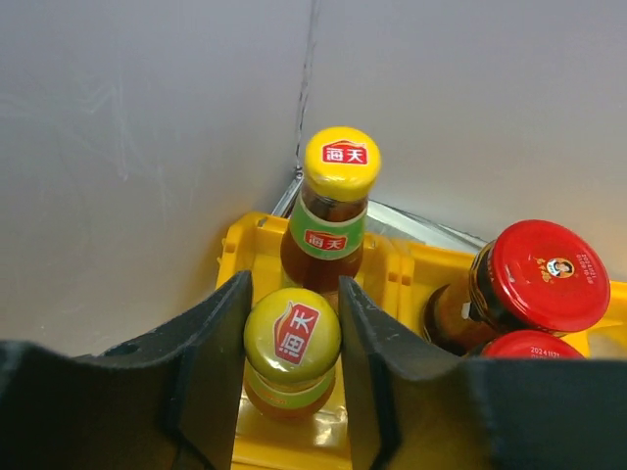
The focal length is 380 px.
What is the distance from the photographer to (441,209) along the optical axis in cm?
36.5

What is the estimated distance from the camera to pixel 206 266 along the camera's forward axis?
280 mm

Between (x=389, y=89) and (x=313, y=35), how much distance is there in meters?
0.065

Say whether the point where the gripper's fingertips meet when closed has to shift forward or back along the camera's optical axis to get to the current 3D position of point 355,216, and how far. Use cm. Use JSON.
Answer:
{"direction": "forward", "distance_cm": 3.0}

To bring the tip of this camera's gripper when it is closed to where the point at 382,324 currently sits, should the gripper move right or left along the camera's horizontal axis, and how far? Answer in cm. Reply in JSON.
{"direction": "right", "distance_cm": 2.3}

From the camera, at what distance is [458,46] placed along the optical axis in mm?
229

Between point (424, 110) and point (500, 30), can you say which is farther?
point (424, 110)

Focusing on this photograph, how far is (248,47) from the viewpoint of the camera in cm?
19.1

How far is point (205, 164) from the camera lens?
207 mm

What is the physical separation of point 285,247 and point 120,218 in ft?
0.312

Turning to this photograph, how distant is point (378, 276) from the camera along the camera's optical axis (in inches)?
10.82

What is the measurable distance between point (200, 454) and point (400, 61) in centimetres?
25.2

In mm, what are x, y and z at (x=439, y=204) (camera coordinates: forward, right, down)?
(360, 119, -31)

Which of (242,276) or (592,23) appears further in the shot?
(592,23)

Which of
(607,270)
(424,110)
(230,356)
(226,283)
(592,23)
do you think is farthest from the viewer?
(607,270)

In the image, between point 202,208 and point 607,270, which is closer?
point 202,208

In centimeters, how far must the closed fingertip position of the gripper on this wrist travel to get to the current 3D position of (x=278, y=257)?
18.7

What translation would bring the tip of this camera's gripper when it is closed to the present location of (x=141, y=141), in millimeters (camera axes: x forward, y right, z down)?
(0, -61, -55)

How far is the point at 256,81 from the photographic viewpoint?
21.7 cm

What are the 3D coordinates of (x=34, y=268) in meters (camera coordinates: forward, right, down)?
(0.130, -0.095, 0.011)

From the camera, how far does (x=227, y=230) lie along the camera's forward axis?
0.939 feet

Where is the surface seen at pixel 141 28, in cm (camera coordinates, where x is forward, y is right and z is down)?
(12.4, -5.6, -6.8)

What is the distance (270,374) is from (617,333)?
318mm

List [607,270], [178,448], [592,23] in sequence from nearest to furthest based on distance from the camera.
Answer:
[178,448] < [592,23] < [607,270]

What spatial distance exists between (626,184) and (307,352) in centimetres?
26.1

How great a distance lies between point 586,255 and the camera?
0.213 m

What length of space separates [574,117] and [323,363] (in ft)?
0.722
